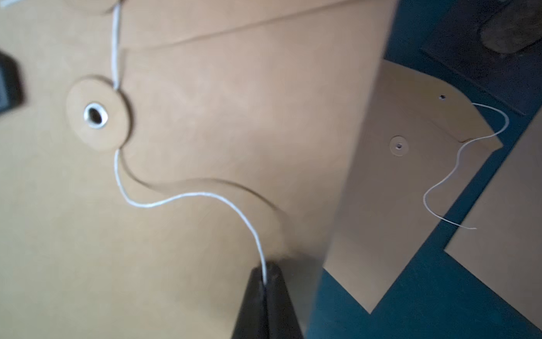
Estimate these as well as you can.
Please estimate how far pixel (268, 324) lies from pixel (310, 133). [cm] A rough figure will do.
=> 5 centimetres
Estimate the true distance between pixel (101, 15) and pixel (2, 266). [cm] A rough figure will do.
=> 11 centimetres
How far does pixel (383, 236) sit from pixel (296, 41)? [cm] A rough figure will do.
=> 32 centimetres
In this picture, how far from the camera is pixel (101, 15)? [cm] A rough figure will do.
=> 7 centimetres
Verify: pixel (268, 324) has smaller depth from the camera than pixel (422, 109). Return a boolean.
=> True
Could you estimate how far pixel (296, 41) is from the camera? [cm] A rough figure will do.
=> 7 centimetres
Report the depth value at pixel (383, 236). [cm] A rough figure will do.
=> 34 centimetres
